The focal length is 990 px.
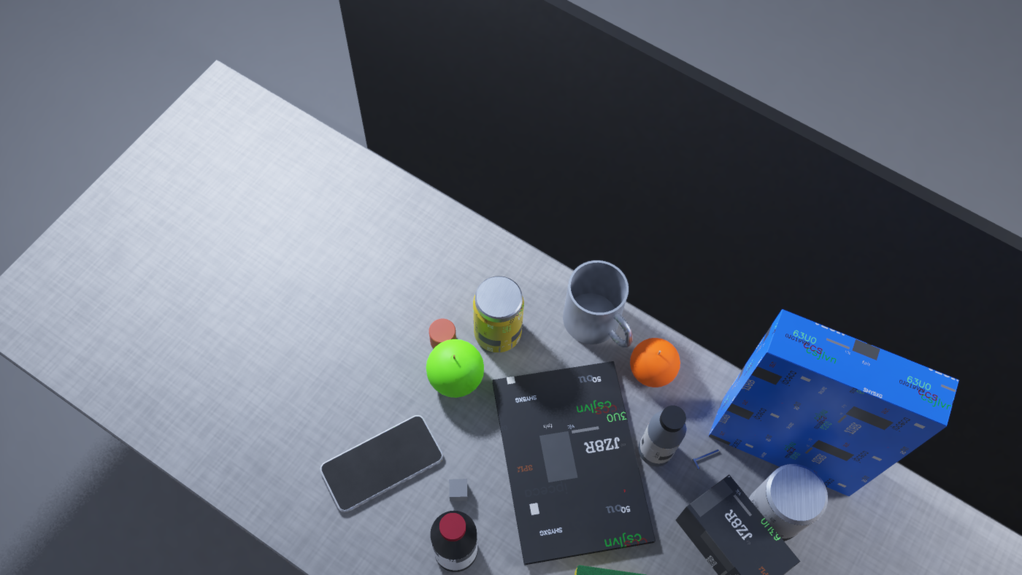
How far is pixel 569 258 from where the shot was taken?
2.104m

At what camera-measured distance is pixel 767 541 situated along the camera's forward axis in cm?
118.9

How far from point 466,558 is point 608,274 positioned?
42.2 cm

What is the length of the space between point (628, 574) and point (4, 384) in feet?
4.653

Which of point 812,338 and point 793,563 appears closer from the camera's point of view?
point 812,338

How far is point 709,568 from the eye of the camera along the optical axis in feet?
4.101

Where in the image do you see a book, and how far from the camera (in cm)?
(571,463), 129.2 cm

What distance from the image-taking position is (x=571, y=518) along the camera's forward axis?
1.261 meters

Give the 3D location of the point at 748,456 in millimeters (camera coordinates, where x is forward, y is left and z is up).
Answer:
(1314, -316, -225)

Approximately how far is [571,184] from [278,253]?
2.090 feet

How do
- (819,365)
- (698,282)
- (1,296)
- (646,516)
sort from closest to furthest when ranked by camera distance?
(819,365), (646,516), (1,296), (698,282)

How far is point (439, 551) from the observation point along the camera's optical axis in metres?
1.150

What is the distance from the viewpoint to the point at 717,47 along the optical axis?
2409 mm

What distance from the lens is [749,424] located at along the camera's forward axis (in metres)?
1.231

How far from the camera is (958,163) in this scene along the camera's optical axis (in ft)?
7.482

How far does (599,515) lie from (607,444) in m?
0.094

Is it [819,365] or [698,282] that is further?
[698,282]

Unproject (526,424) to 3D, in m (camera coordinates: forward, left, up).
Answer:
(1.313, -0.021, -0.182)
